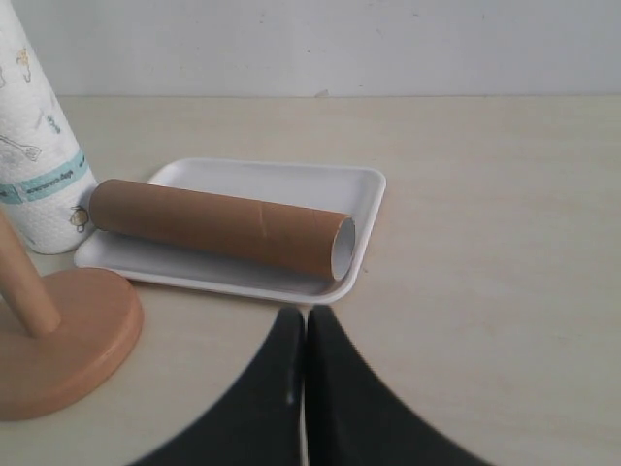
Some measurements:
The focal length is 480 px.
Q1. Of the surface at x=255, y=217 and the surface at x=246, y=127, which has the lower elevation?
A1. surface at x=246, y=127

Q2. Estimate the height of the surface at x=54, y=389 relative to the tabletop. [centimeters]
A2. 1.6

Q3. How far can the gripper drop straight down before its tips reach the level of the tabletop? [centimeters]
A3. 17.7

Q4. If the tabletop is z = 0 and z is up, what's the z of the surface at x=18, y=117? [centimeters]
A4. 13.7

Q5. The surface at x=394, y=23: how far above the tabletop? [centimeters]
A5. 10.2

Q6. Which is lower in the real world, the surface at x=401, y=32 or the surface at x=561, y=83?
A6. surface at x=561, y=83

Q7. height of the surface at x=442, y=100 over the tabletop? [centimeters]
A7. 0.0

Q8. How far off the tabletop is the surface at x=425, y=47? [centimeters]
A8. 6.9

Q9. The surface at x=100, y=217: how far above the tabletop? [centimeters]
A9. 3.5

